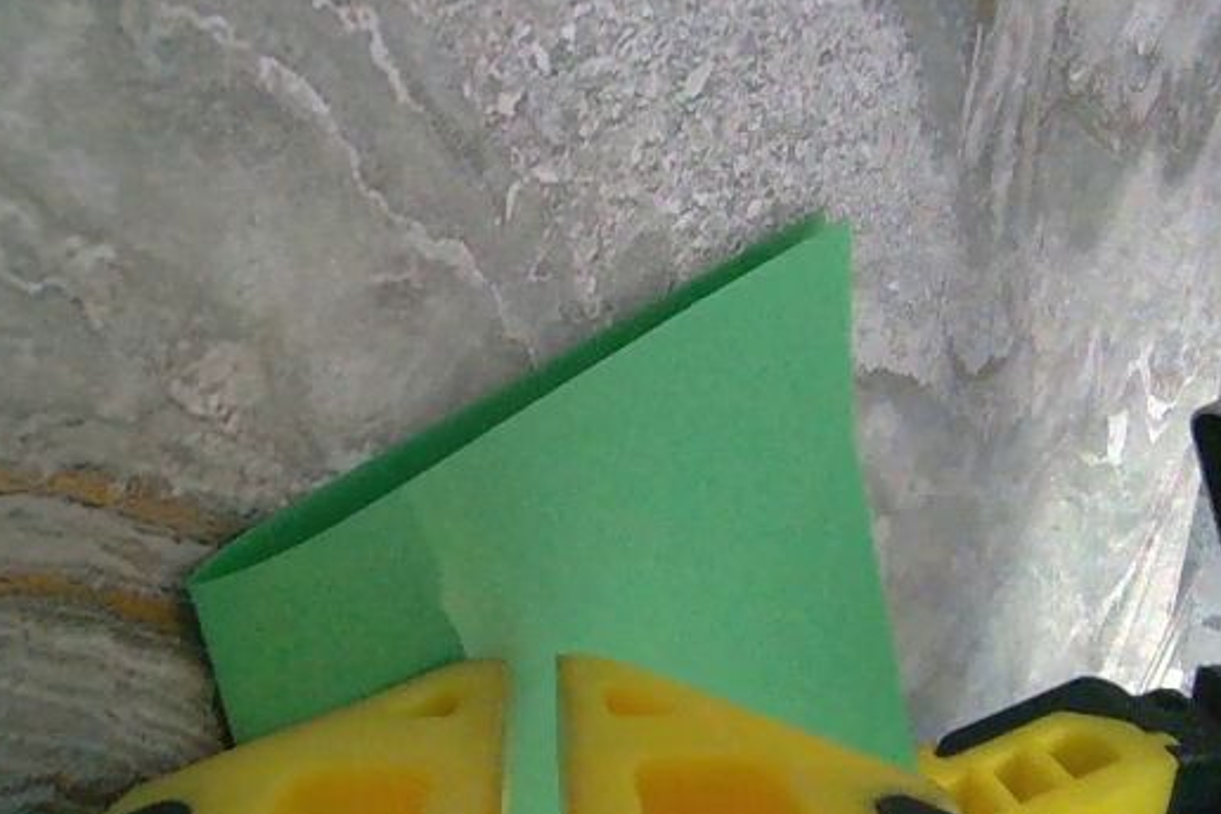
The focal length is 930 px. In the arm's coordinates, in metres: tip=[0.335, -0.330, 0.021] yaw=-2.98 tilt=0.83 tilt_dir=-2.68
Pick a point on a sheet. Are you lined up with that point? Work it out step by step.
Sheet: at (668, 476)
Spot straight below the gripper: (489, 687)
Gap right in the picture ~ 0.028 m
Gap up in the picture ~ 0.016 m
Picture right, in the arm's axes = (cos(yaw), sin(yaw)) = (cos(-2.98), sin(-2.98)) = (-0.987, -0.161)
Picture up, in the arm's axes = (-sin(yaw), cos(yaw)) = (0.161, -0.987)
Move = gap right * picture right + gap up * picture up = 0.028 * (-0.987, -0.161) + 0.016 * (0.161, -0.987) = (-0.025, -0.020) m
New position = tip + move = (0.335, -0.330) + (-0.025, -0.020) = (0.310, -0.350) m
Length of the move = sqrt((-0.025)**2 + (-0.020)**2) = 0.032 m
Lined up (within 0.02 m)? 0.032 >= 0.02, so no
